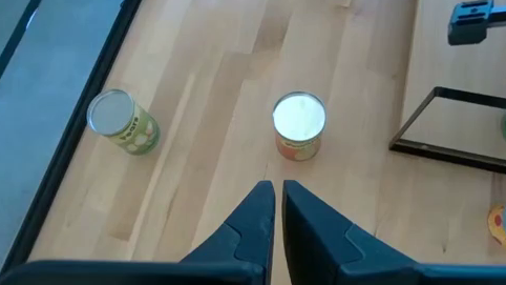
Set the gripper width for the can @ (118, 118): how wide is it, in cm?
6.1

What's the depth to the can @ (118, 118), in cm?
45.9

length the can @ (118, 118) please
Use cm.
11.1

